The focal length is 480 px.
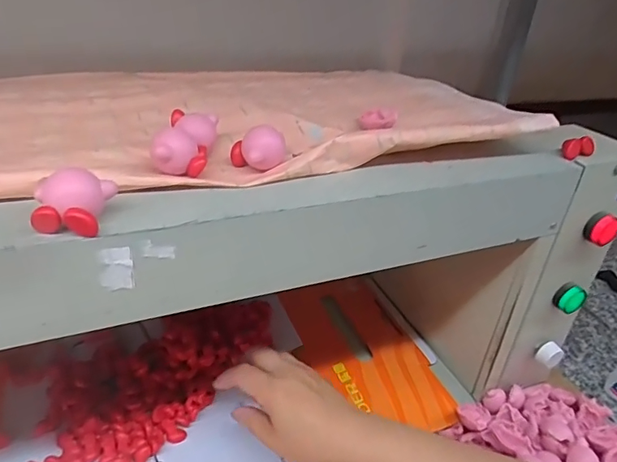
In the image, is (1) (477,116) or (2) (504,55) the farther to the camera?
(2) (504,55)

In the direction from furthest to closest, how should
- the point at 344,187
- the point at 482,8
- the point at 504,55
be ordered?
the point at 482,8 > the point at 504,55 > the point at 344,187

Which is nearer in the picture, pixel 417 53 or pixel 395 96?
pixel 395 96

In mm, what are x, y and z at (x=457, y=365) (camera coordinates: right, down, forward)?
(160, 145, 517)

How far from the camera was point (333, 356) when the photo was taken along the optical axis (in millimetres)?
540

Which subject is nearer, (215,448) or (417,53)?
(215,448)

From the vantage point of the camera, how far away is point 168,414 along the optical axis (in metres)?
0.434

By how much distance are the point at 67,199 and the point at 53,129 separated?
0.145m

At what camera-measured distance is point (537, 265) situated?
416 mm

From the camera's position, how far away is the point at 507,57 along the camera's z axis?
0.736 meters

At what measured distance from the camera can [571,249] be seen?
42.2 cm

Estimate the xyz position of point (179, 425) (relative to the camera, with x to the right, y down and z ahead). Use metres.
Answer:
(-0.119, 0.179, 0.441)

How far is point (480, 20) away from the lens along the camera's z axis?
4.532 ft

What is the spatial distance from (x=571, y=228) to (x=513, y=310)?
8.8 centimetres

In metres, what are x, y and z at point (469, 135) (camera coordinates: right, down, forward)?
(0.114, -0.068, 0.342)

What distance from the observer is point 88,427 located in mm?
423

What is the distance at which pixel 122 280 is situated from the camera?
260 millimetres

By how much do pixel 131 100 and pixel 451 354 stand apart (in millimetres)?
409

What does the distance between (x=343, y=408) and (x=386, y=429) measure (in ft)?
0.119

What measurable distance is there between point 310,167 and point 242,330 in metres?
0.288

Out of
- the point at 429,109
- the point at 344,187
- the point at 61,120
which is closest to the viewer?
the point at 344,187

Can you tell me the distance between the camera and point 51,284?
245 mm

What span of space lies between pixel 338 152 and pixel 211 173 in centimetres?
8.5
